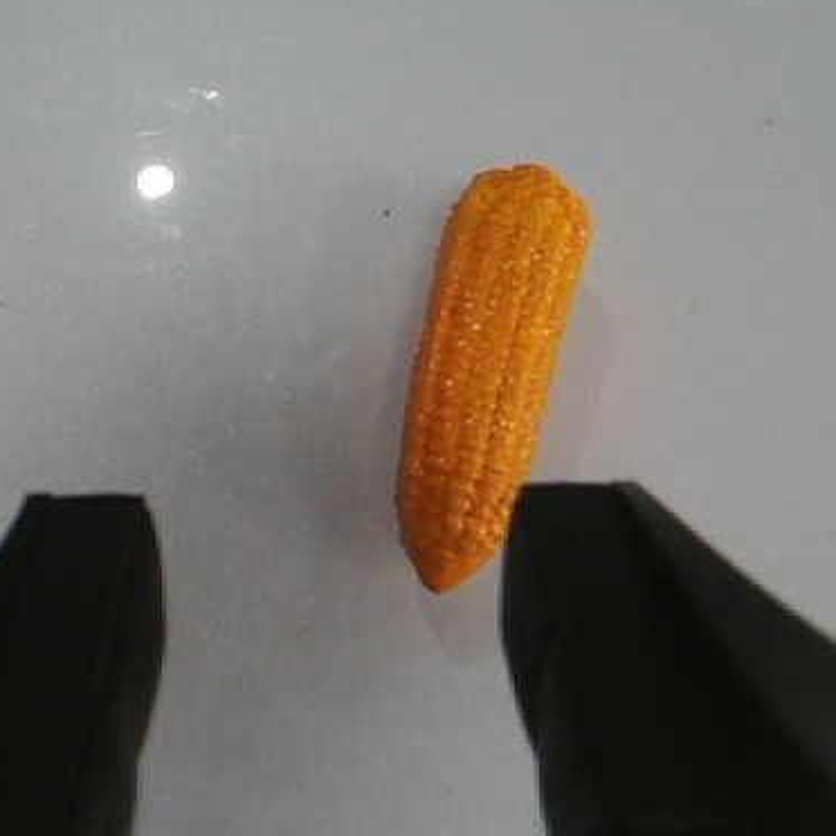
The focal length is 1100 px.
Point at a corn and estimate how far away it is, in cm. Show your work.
Pixel: (518, 230)
Endpoints: (427, 586), (534, 166)
Apparent size = sqrt((534 - 427)^2 + (586 - 166)^2) = 433 px
True size: about 13.5 cm
Distance from the camera = focal length * true size / apparent size = 1100 * 13.5 / 433 = 34.3 cm
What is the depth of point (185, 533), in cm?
35.0
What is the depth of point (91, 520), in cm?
10.5
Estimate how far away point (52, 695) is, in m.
0.083
